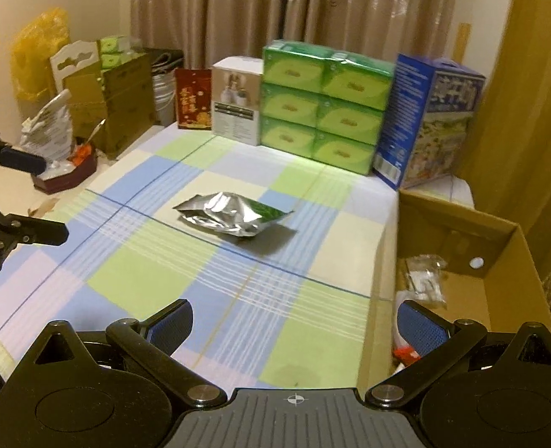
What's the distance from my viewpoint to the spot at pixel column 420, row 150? 59.1 centimetres.
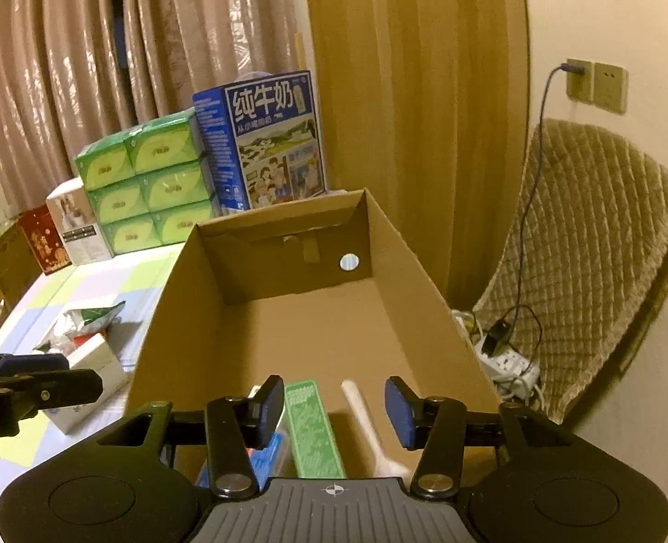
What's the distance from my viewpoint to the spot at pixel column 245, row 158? 56.7 centimetres.
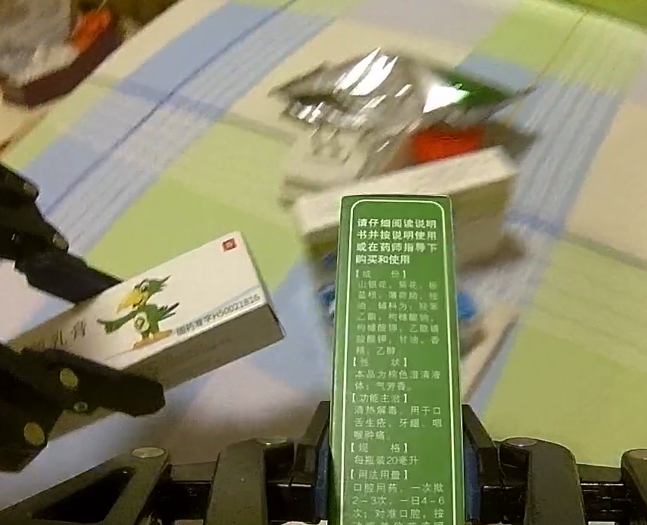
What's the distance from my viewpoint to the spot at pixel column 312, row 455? 10.5 centimetres.
